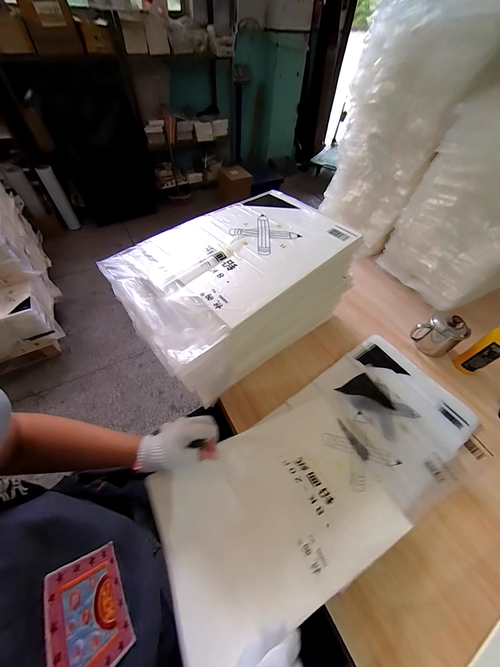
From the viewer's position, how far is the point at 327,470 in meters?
0.449

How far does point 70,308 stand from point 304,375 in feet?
5.914

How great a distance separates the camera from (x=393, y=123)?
25.27 inches

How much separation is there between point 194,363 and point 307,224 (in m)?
0.376

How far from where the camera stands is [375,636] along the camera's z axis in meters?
0.369

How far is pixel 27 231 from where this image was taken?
1545mm

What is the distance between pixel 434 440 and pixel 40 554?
24.66 inches

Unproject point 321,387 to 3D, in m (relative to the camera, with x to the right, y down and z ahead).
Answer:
(0.163, 0.124, 0.573)

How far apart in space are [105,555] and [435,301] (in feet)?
2.978

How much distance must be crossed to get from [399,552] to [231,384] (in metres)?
0.407

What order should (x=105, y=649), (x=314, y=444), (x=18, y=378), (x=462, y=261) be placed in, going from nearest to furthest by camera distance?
1. (x=105, y=649)
2. (x=314, y=444)
3. (x=462, y=261)
4. (x=18, y=378)

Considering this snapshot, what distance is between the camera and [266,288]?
0.418m

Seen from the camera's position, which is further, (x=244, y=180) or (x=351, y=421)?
(x=244, y=180)

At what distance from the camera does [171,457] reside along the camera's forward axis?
40.2cm

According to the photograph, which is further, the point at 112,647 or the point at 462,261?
the point at 462,261

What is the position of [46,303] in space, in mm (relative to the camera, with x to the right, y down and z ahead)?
(-1138, -165, 1403)

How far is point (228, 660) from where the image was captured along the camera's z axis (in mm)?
279

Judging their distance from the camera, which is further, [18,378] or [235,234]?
[18,378]

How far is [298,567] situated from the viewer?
0.337 meters

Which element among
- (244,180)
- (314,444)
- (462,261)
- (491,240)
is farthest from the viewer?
(244,180)

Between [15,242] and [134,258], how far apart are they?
1.305 meters

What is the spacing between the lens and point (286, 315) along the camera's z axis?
509 millimetres

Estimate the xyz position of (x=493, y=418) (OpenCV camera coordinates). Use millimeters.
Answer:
(551, 193, 569)
